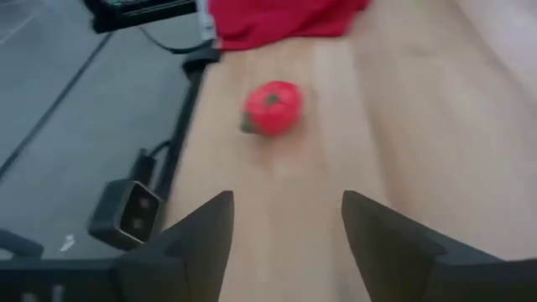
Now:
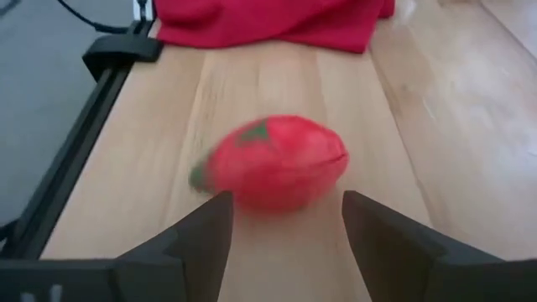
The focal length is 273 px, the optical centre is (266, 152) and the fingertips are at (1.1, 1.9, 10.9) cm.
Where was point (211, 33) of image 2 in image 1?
[249, 39]
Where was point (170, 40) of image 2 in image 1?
[227, 47]
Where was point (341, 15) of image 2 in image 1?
[329, 13]
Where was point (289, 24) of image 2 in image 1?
[295, 26]
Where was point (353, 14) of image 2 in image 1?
[336, 11]
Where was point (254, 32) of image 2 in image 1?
[275, 34]
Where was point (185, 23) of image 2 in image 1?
[234, 37]
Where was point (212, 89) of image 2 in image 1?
[254, 72]
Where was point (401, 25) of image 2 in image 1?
[375, 13]
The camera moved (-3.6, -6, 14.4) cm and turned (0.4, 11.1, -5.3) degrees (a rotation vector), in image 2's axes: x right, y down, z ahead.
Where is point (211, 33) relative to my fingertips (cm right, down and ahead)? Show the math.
Same point in image 1: (249, 39)
Lens distortion: small
Without the rotation = (249, 39) rotated by (-0.4, -11.1, 5.3) degrees = (206, 35)
Disparity in x = 206 − 211 = -5 px, too small to triangulate
Depth ≈ 23.4 cm
Right of the camera = (x − centre x) × depth / focal length = (211 − 266) × 23.4 / 273 = -4.7 cm
Down from the camera = (y − centre y) × depth / focal length = (33 − 152) × 23.4 / 273 = -10.2 cm
From the fingertips = (right, down, depth) − fingertips = (-4.7, -10.2, 23.4) − (1.1, 1.9, 10.9) = (-5.8, -12.1, 12.5) cm
Is that point where the fingertips would close? no
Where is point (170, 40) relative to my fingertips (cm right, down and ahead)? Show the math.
Same point in image 1: (227, 47)
Lens distortion: small, but the point shifts too little to triangulate reliably
Depth ≈ 23.4 cm
Right of the camera = (x − centre x) × depth / focal length = (170 − 266) × 23.4 / 273 = -8.2 cm
Down from the camera = (y − centre y) × depth / focal length = (40 − 152) × 23.4 / 273 = -9.6 cm
From the fingertips = (right, down, depth) − fingertips = (-8.2, -9.6, 23.4) − (1.1, 1.9, 10.9) = (-9.3, -11.5, 12.5) cm
Is that point where the fingertips would close? no
